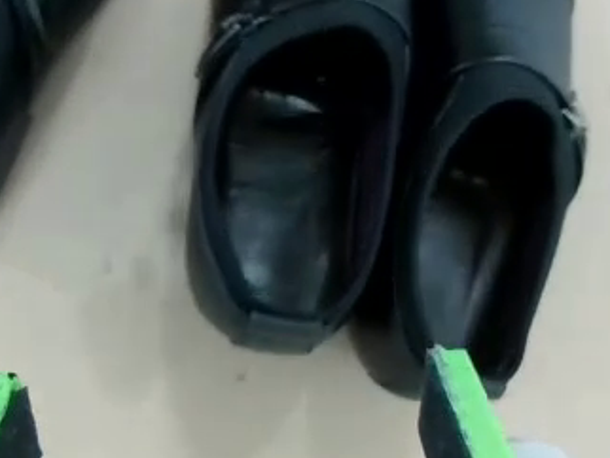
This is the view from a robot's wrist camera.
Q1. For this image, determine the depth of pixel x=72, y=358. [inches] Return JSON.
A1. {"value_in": 12.1}

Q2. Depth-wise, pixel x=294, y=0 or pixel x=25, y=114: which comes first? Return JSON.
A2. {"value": "pixel x=294, y=0"}

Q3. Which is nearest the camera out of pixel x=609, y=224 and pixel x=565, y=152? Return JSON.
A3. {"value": "pixel x=565, y=152"}

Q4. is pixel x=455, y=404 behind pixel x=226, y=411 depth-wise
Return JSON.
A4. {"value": false}

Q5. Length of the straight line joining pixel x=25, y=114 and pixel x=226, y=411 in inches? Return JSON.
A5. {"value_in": 6.5}

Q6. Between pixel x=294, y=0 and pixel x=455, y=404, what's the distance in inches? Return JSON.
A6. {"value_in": 6.5}

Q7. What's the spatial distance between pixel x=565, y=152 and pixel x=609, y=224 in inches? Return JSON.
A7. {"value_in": 4.8}

